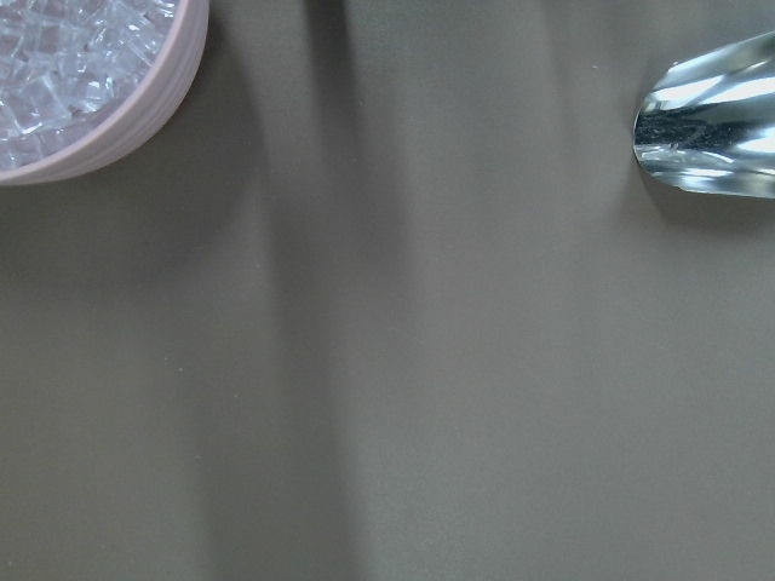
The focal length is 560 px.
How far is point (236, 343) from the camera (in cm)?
32.7
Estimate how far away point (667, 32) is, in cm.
32.3
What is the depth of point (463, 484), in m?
0.322
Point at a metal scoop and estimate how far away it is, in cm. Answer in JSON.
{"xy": [713, 120], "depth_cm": 30.8}
